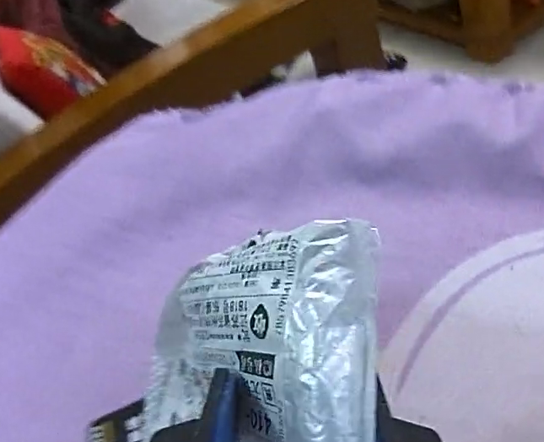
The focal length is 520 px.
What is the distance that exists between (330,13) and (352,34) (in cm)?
6.5

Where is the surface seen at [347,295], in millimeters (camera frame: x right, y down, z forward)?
(15, 15, 105)

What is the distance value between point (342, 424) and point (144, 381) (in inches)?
5.13

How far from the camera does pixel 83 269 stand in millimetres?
255

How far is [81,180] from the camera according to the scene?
311 mm

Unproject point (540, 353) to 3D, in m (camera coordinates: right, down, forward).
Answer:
(0.092, 0.044, 0.158)

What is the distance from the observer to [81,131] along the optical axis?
733mm

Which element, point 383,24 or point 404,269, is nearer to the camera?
point 404,269

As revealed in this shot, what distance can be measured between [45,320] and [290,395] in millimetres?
185

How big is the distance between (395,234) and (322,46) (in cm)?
72.0

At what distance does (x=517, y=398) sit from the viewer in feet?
0.495

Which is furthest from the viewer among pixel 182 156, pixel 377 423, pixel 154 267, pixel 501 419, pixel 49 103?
pixel 49 103

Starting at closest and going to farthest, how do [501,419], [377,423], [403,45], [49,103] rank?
1. [377,423]
2. [501,419]
3. [49,103]
4. [403,45]

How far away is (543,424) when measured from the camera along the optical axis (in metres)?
0.142

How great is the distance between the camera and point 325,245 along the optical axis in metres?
0.113

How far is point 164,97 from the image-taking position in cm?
76.6

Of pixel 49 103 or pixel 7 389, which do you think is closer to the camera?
pixel 7 389

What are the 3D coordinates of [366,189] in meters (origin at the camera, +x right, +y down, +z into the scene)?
(0.042, -0.014, 0.229)

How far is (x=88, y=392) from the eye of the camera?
202 mm

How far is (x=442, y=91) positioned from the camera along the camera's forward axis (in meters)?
0.247

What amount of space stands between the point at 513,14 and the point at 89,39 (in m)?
1.291

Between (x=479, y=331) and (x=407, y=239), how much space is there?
0.050m

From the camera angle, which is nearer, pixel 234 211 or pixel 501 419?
pixel 501 419
